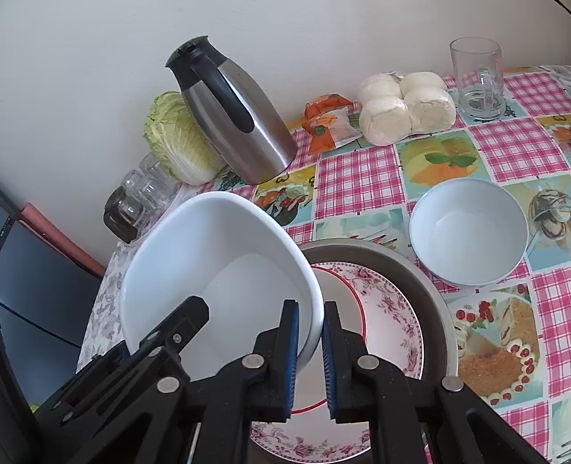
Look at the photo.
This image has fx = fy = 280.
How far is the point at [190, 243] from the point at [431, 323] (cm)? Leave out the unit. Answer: 18.0
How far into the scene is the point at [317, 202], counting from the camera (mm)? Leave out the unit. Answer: 391
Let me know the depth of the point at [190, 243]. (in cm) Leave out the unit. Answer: 16.4
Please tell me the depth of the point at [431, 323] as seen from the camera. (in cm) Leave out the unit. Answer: 17.7
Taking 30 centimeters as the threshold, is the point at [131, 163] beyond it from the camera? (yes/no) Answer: yes
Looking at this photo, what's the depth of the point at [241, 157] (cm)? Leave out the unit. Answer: 45.5
